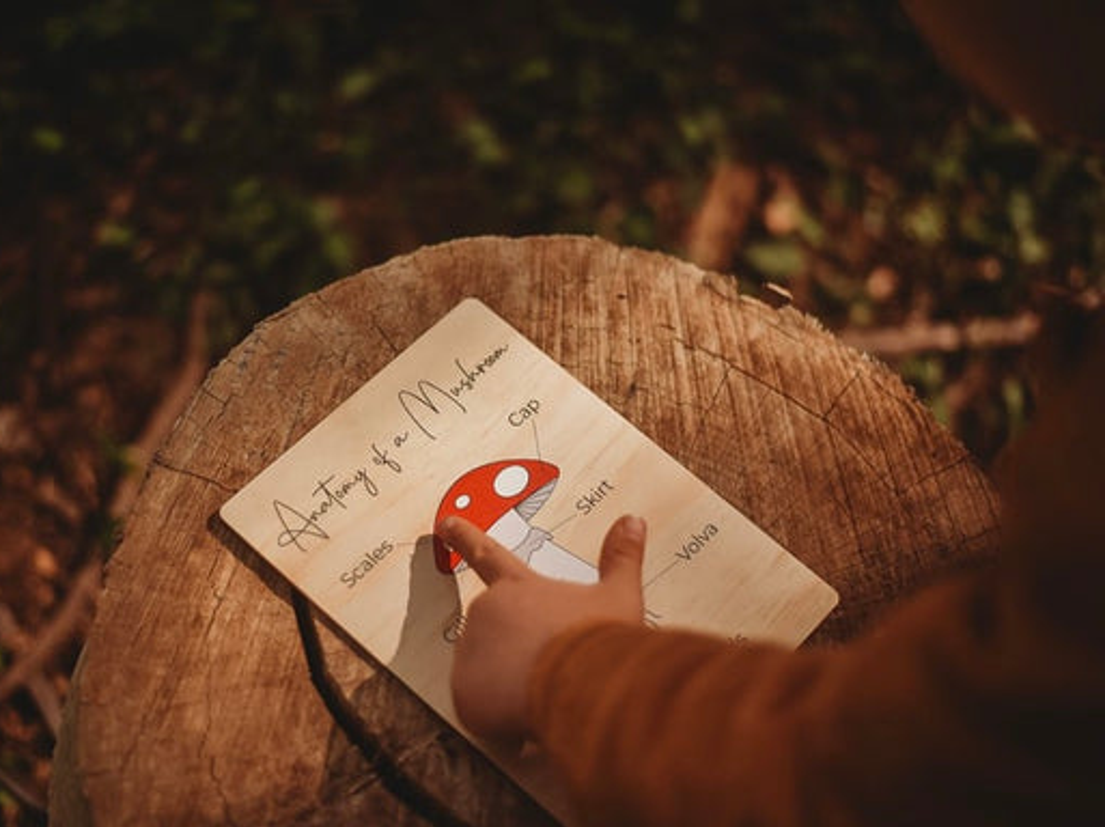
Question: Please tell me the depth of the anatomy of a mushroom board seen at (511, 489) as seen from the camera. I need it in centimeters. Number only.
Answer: 50.7

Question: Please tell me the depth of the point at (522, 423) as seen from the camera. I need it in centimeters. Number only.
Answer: 52.3

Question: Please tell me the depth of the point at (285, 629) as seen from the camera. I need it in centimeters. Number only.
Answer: 48.0

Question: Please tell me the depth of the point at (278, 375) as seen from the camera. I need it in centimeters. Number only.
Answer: 52.8

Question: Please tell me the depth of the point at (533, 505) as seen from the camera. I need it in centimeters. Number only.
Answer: 50.7

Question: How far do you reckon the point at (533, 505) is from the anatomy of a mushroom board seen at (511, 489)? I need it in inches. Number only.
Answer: 0.5

